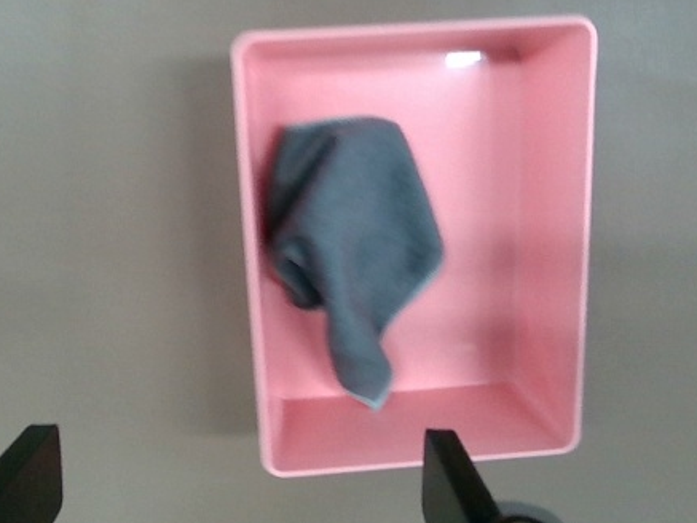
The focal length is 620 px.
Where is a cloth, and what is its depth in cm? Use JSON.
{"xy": [351, 232], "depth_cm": 49.5}
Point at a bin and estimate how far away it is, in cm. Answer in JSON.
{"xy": [527, 247], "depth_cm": 52.0}
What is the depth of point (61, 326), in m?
0.53
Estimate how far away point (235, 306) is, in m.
0.54
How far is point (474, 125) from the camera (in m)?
0.51
